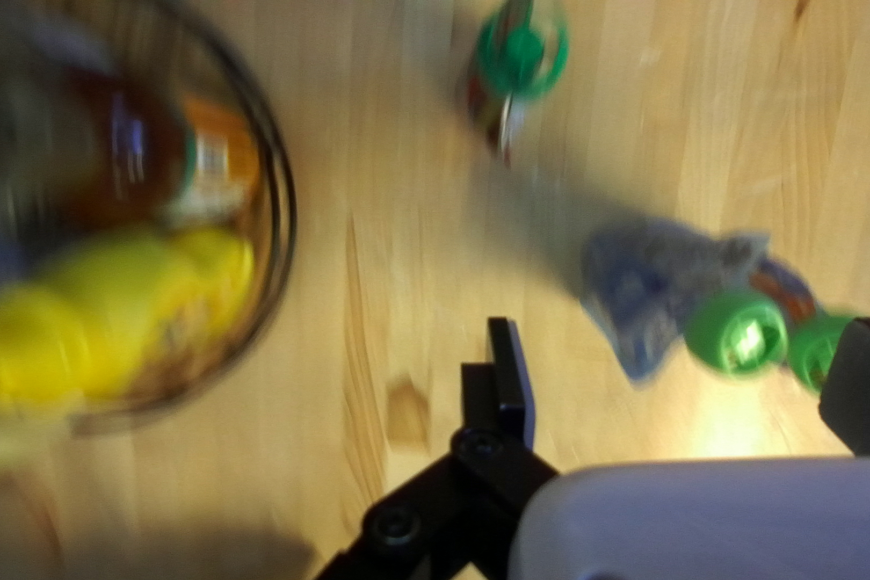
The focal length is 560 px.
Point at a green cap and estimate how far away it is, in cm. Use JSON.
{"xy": [736, 333], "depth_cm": 19.9}
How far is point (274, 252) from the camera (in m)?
0.33
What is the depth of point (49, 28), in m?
0.24
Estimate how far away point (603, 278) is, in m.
0.30
